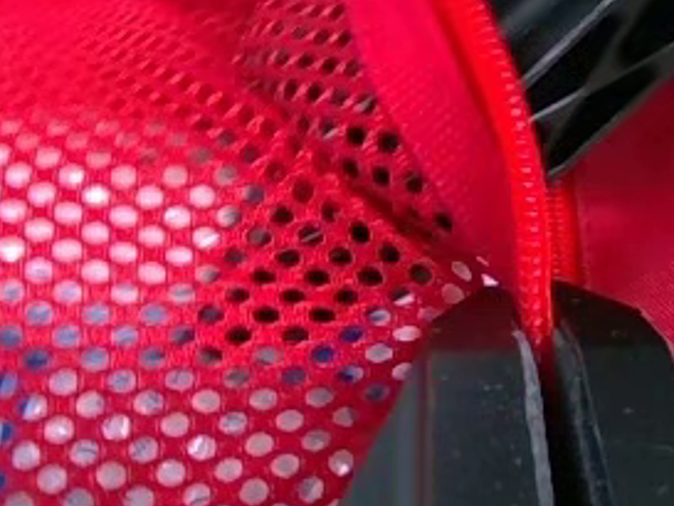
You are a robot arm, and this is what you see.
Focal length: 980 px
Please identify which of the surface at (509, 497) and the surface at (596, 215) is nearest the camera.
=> surface at (509, 497)
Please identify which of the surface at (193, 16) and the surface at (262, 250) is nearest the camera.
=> surface at (262, 250)
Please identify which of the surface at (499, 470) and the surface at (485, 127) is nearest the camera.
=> surface at (499, 470)
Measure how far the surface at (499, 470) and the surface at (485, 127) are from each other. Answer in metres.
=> 0.045
